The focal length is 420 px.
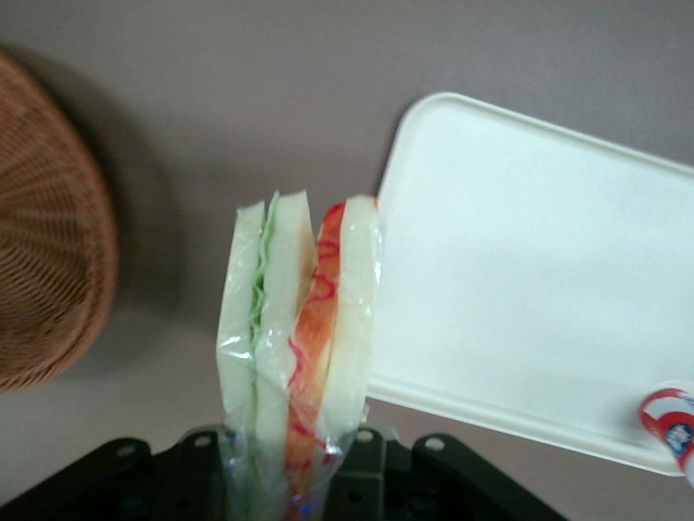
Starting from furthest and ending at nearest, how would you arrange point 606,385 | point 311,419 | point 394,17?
point 606,385 > point 394,17 > point 311,419

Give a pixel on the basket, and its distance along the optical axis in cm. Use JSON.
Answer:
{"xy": [49, 240], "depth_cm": 34.9}

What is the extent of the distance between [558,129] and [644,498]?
1.254ft

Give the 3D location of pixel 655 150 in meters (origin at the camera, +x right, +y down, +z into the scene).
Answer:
(0.231, -0.088, 0.317)

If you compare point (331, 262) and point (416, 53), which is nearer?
point (331, 262)

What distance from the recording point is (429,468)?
0.108 metres

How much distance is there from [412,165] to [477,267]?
0.102 meters

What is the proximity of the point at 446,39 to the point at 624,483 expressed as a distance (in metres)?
0.449

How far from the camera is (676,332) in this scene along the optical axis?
36.3cm

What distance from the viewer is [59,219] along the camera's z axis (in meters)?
0.343

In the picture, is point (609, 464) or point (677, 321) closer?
point (677, 321)

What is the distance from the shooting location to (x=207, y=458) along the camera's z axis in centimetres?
10.7

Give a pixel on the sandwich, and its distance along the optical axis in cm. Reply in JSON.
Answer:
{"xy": [298, 338], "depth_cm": 11.5}

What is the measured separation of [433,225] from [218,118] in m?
0.190

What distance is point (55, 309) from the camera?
14.70 inches

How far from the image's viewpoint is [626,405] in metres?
0.389

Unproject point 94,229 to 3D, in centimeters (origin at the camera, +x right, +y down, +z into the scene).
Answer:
(-18.5, -2.6, 30.2)

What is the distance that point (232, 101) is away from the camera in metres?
0.323

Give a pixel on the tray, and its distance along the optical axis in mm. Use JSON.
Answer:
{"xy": [521, 282], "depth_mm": 356}

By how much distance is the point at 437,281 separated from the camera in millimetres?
359
